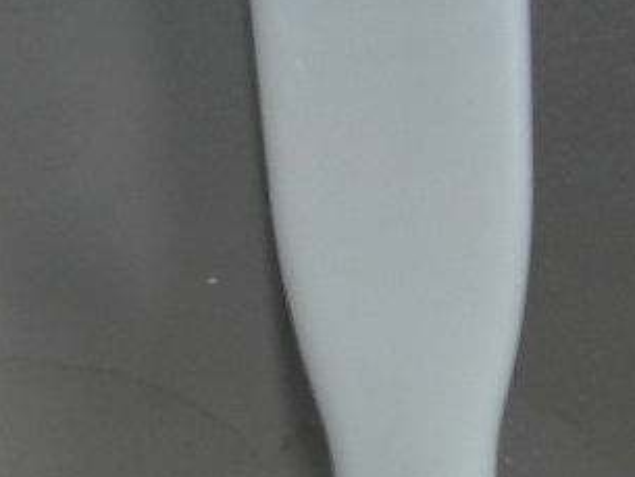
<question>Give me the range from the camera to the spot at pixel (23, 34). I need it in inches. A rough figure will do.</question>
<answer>Approximately 8in.</answer>
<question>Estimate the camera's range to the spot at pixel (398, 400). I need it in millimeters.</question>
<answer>The spot at pixel (398, 400) sits about 151mm away.</answer>
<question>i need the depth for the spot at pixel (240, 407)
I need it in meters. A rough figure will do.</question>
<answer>0.20m, roughly.</answer>
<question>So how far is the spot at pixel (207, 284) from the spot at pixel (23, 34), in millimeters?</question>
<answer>~60mm</answer>
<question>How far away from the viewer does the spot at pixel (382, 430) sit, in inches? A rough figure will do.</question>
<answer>It's 6in away.</answer>
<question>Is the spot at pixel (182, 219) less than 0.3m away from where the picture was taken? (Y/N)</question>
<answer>Y</answer>
